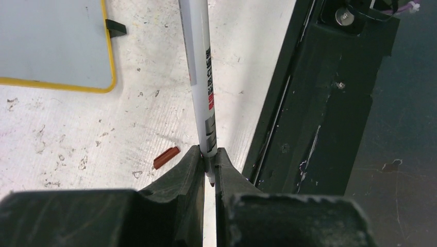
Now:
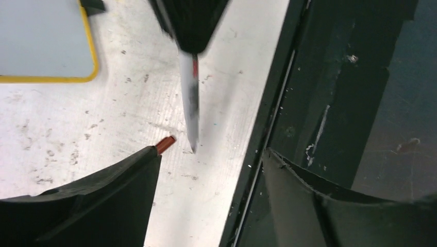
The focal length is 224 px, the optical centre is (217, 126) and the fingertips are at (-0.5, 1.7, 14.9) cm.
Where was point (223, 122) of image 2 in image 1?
[225, 136]
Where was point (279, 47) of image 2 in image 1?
[276, 72]
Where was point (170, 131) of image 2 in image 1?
[175, 143]
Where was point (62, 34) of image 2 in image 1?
[88, 51]
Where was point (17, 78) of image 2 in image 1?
[48, 85]
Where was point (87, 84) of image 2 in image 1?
[103, 95]
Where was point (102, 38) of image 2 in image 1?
[120, 56]
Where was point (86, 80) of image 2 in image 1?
[105, 91]
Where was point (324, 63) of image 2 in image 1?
[316, 87]
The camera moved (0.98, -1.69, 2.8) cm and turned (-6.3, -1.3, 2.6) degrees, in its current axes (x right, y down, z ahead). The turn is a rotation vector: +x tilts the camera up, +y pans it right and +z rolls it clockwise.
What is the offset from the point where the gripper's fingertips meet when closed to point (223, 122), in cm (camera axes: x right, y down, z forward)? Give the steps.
Same point in image 1: (225, 136)
Lens distortion: small
With the camera's turn undone = (225, 136) rotated by (6.3, 1.3, -2.6) degrees = (230, 111)
Shift in y = 111 - 122 = -11 px
Pixels from centre = 111 - 126 = -15 px
Depth = (focal length * move down - pixels from centre * move ahead) / shift = (224 * (-1.69) - (-15) * 2.8) / (-11) = (-378.56 - (-42)) / (-11) = -336.56 / (-11) = 30.6 cm
Right of the camera = (x - centre x) * depth / focal length = (223 - 217) * 30.6 / 224 = 0.8 cm
Down from the camera = (y - centre y) * depth / focal length = (122 - 126) * 30.6 / 224 = -0.5 cm
From the fingertips = (right, down, depth) - fingertips = (0.8, -0.5, 30.6) - (-0.5, 1.7, 14.9) = (1.3, -2.2, 15.7) cm
If I closed now, would that point be between the fingertips? no
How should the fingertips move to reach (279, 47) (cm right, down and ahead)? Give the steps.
Same point in image 1: (276, 72)
Lens distortion: small
With the camera's turn undone = (276, 72) rotated by (6.3, 1.3, -2.6) degrees = (280, 42)
Shift in y = 42 - 47 = -5 px, too small to triangulate
Depth ~ 29.9 cm
Right of the camera ~ 8.4 cm
Down from the camera ~ -10.7 cm
From the fingertips = (right, down, depth) - fingertips = (8.4, -10.7, 29.9) - (-0.5, 1.7, 14.9) = (8.9, -12.4, 15.0) cm
If I closed now, would that point be between the fingertips? no
